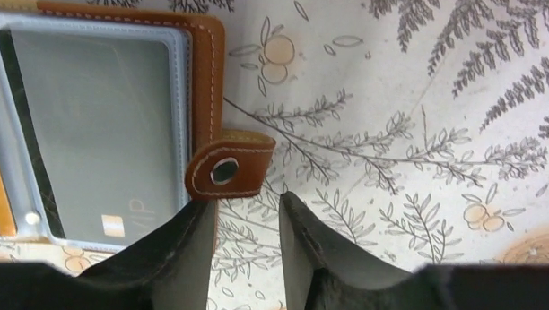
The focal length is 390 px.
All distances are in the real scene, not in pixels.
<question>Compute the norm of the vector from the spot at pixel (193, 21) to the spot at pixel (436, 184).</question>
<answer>about 109 mm</answer>
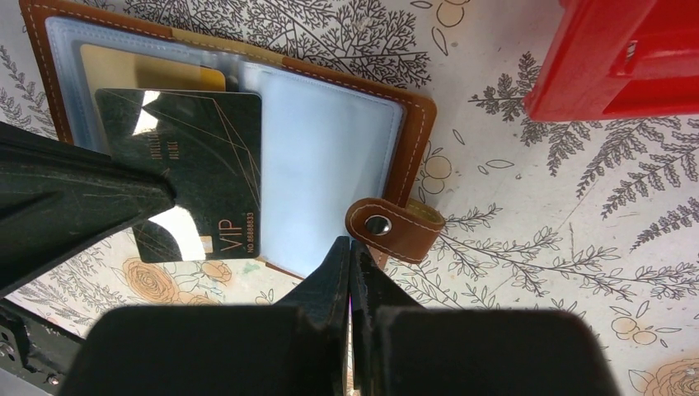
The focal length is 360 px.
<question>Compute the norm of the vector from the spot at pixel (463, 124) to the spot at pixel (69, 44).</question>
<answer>about 144 mm</answer>
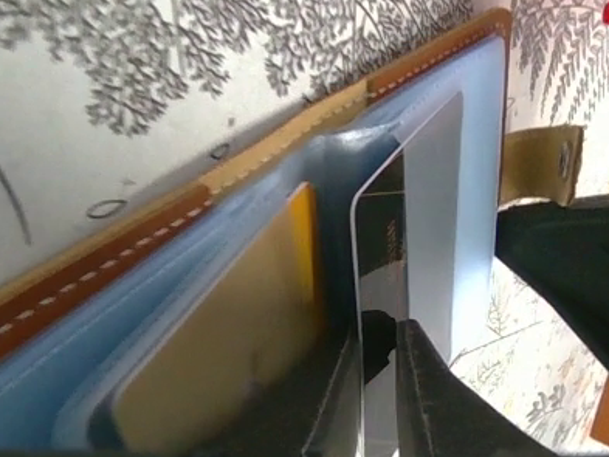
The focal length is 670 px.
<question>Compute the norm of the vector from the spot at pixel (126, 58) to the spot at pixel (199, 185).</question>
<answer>about 22 mm</answer>
